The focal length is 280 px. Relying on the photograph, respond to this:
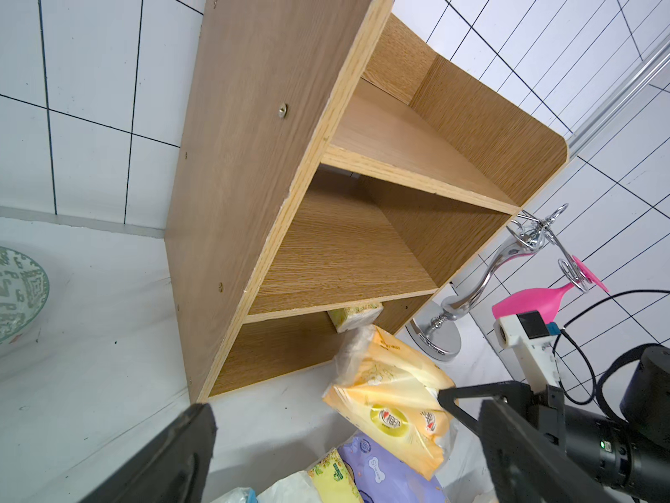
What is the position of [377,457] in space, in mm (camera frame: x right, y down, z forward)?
(50, 224, 324)

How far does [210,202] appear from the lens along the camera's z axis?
0.882 feet

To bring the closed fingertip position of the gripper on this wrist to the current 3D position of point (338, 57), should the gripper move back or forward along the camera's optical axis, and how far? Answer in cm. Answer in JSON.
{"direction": "forward", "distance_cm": 3.3}

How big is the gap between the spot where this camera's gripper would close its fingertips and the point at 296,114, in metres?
0.14

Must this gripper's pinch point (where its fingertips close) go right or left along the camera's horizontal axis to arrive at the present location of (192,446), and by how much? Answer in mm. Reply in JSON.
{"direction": "left", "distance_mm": 44}

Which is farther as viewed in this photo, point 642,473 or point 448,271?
point 448,271

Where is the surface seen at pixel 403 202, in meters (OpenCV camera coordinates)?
(0.118, -0.077, 0.475)

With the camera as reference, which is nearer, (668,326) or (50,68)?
(50,68)

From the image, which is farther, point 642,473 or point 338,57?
point 642,473

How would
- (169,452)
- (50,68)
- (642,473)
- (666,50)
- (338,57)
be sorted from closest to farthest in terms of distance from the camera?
(169,452) → (338,57) → (642,473) → (50,68) → (666,50)

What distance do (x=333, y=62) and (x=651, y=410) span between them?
1.044 ft

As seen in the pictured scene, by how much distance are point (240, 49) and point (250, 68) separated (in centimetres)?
3.2

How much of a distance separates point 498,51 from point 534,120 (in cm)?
21.8

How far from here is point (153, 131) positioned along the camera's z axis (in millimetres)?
380

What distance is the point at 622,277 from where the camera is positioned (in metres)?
0.59

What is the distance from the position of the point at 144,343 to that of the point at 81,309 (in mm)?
79

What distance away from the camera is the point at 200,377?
29.2 centimetres

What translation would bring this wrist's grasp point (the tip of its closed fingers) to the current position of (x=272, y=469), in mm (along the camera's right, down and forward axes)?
(-72, 179, 221)

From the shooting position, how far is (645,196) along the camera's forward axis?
22.66 inches

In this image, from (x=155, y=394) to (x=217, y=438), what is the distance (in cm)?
8.1

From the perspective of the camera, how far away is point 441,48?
0.44m

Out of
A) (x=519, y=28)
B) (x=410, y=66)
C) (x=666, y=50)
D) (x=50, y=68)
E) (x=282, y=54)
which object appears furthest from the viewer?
(x=666, y=50)

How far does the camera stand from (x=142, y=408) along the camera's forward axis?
29.7 centimetres

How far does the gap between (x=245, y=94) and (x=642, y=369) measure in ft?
1.20

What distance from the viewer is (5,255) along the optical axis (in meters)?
0.28

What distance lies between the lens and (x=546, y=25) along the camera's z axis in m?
0.46

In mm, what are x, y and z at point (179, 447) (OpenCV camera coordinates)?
(-43, 51, 78)
